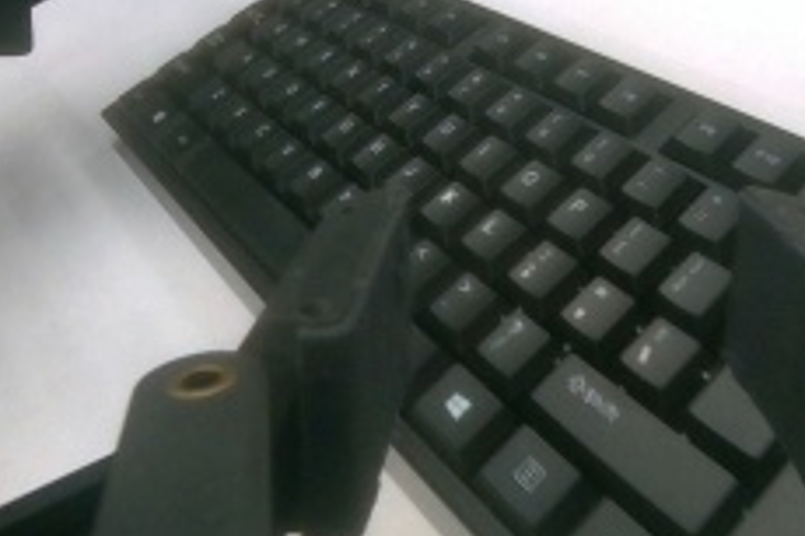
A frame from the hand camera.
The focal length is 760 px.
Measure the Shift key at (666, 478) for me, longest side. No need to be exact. 4 cm
